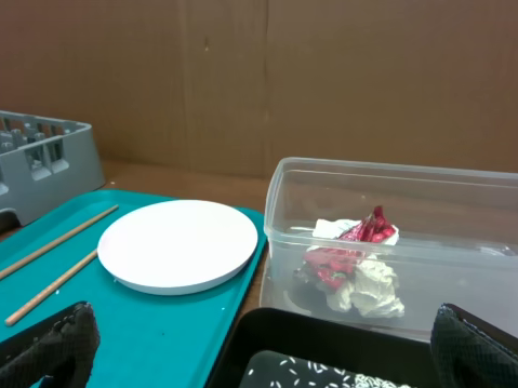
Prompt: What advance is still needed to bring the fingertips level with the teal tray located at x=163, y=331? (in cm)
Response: 16.5 centimeters.

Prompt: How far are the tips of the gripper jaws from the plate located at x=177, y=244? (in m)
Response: It's 0.356 meters.

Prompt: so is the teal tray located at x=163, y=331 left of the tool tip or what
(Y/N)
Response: Y.

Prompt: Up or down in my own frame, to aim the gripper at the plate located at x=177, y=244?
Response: The gripper should go down.

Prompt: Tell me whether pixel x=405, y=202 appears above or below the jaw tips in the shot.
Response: In the shot, pixel x=405, y=202 is above the jaw tips.

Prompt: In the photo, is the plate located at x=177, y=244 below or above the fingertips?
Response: The plate located at x=177, y=244 appears above the fingertips in the photo.

